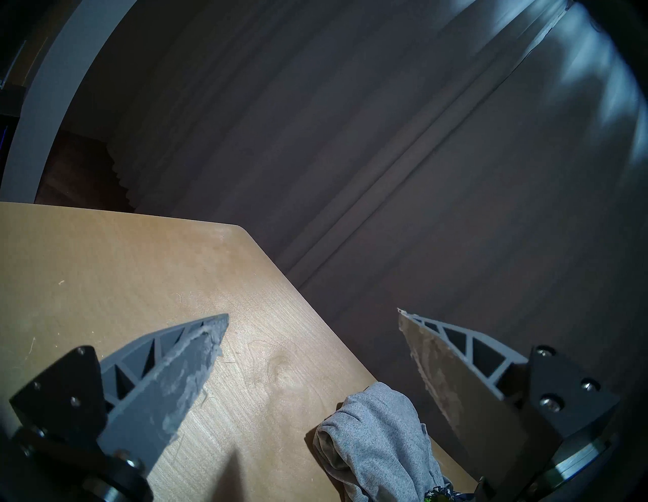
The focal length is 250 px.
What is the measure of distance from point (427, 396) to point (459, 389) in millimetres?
1035

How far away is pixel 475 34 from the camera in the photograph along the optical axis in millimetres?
792

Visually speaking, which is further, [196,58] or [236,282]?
[196,58]

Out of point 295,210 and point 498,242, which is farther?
point 295,210

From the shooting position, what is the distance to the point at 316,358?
0.350m

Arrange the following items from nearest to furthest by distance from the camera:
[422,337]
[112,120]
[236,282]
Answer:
[422,337] < [236,282] < [112,120]

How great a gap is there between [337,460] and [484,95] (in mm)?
1157

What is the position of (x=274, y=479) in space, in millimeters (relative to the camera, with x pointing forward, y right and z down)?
(171, -37, 188)

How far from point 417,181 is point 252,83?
882mm

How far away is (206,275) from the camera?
311 mm

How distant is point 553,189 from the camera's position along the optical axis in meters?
0.749

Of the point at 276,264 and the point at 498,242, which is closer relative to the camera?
the point at 498,242

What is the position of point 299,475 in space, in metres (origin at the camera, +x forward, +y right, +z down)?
(0.189, -0.017, 0.200)

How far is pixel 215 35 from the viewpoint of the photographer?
1152 millimetres

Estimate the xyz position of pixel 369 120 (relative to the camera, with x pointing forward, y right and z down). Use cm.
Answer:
(93.0, 19.5, -50.6)

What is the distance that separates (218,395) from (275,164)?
0.988 m

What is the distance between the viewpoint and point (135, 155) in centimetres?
133.2

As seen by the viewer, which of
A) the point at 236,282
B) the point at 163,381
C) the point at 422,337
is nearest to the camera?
the point at 163,381

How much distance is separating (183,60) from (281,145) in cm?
91.6

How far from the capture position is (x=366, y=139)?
3.072 feet

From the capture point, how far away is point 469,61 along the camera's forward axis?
31.86 inches

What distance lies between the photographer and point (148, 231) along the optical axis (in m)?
0.289

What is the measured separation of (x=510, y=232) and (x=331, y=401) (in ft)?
2.854
